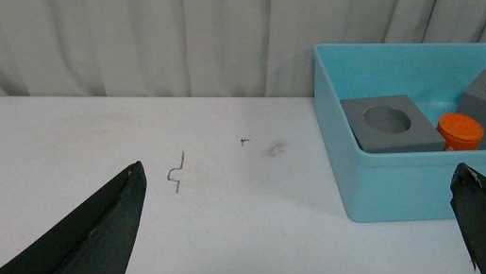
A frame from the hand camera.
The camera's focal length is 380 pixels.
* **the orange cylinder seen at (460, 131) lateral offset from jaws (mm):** 210 to the right
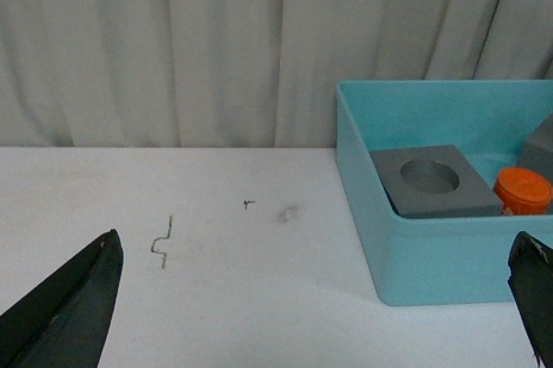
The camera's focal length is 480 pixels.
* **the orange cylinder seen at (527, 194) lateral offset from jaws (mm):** 213 to the right
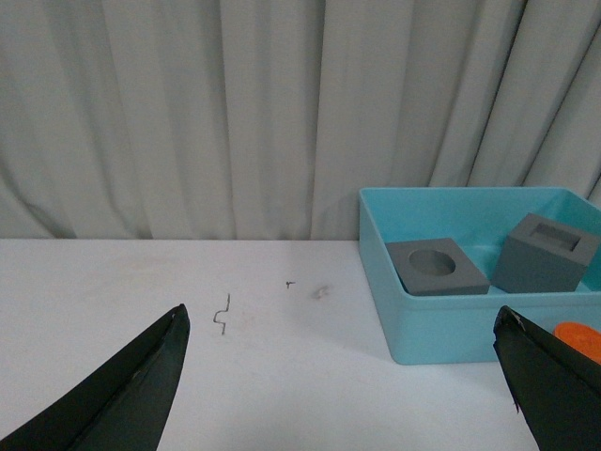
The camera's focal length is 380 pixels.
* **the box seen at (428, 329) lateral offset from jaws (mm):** 116 to the right
